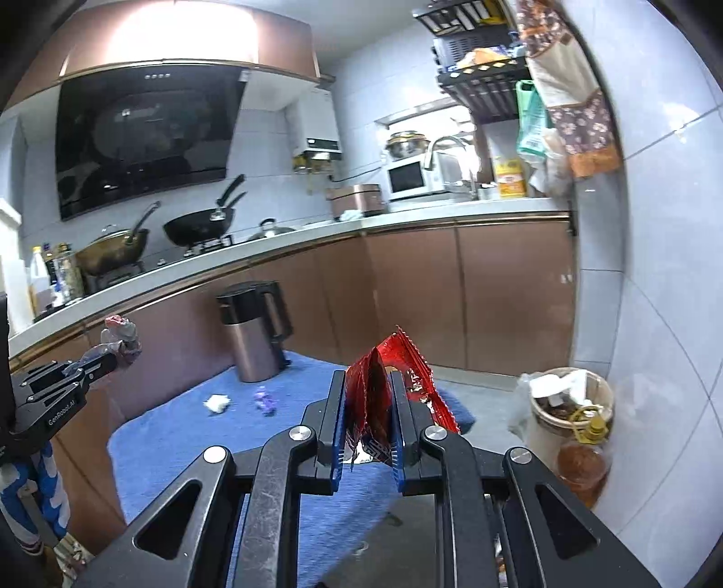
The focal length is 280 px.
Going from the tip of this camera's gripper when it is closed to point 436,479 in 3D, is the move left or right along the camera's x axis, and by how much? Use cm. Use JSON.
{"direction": "right", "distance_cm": 1.8}

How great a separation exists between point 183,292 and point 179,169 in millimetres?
754

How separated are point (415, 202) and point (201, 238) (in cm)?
122.8

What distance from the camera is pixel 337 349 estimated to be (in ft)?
3.90

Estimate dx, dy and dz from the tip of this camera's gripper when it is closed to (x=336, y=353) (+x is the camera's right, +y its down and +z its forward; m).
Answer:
(-0.131, 0.156, 1.055)

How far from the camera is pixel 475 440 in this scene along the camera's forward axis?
2.937ft

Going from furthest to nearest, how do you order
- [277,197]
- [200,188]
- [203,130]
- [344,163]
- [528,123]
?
[344,163] > [277,197] > [200,188] > [203,130] > [528,123]

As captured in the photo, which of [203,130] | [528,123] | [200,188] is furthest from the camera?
[200,188]

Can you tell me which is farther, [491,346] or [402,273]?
[402,273]

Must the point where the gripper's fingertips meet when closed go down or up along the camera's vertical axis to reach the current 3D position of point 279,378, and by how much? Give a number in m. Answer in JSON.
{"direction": "down", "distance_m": 0.143}

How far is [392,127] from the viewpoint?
5.361 feet

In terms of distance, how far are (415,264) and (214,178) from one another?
108.4 centimetres

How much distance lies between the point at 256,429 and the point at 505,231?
0.97 metres

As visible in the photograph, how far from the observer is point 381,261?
1268 mm

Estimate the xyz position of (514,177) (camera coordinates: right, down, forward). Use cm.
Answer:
(74.2, -65.7, 115.3)

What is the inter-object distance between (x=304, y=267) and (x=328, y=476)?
1002 mm

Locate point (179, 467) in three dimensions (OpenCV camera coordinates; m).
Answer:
(-0.346, 0.295, 0.365)

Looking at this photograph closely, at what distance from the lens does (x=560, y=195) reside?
24.20 inches

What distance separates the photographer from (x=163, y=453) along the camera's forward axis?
400mm

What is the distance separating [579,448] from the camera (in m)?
0.48

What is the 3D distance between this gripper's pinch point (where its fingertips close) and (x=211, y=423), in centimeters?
55.2

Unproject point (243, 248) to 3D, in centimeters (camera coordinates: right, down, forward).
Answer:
(-39.0, -18.8, 80.5)

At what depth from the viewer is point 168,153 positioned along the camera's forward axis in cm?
84.1

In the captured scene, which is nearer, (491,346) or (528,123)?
(528,123)

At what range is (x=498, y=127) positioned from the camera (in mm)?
1145

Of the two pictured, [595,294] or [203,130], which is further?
[203,130]

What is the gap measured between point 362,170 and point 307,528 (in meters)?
1.93
